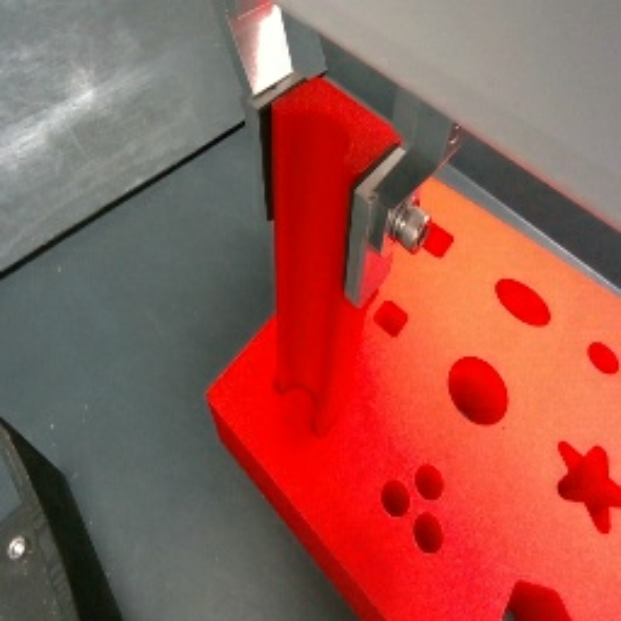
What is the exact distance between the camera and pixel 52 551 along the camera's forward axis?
0.181 m

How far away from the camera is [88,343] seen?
30.1 cm

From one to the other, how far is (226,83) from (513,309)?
0.340 m

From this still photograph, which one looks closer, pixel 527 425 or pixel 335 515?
pixel 335 515

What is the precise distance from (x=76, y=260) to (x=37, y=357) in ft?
0.253

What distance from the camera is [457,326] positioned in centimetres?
24.9

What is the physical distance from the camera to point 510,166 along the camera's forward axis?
365 mm

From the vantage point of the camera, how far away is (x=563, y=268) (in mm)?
273

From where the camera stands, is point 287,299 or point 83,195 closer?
point 287,299

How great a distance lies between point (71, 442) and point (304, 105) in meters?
0.244

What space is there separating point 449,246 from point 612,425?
13.0 centimetres

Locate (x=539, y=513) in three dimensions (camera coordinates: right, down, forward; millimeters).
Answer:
(123, 79, 195)

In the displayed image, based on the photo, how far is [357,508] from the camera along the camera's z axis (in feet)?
0.645

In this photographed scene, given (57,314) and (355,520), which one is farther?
(57,314)

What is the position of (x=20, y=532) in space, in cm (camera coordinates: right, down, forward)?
(-17.3, 10.2, 22.9)

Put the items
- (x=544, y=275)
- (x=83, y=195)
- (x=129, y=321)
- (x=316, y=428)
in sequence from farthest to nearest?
1. (x=83, y=195)
2. (x=129, y=321)
3. (x=544, y=275)
4. (x=316, y=428)

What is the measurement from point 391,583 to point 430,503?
0.037m

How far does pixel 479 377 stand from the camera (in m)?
0.246

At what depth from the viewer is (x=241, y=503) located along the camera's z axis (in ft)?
0.805

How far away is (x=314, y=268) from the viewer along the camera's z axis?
0.522 ft

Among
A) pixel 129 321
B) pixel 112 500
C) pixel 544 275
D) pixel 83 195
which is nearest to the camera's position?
pixel 112 500

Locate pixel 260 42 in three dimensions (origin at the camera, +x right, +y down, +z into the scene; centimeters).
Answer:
(-1.5, -7.1, 13.3)

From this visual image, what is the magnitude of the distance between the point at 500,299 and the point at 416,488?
5.49 inches
